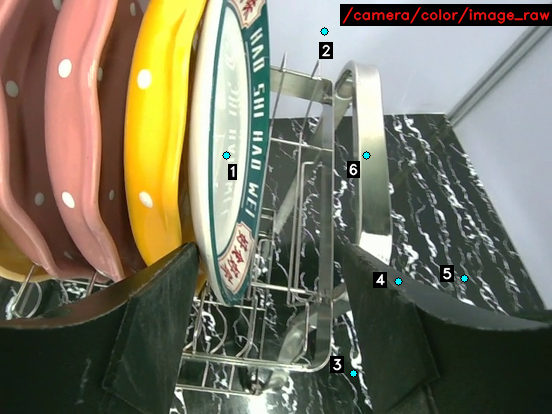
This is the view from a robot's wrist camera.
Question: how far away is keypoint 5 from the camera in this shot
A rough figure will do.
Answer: 672 millimetres

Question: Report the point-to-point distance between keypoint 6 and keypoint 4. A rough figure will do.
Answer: 132 millimetres

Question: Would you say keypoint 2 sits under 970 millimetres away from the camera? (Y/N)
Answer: Y

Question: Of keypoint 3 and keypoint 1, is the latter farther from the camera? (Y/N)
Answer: N

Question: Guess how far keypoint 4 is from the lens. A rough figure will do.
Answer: 99 millimetres

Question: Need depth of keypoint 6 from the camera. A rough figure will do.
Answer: 216 millimetres

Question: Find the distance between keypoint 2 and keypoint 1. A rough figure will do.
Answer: 460 millimetres

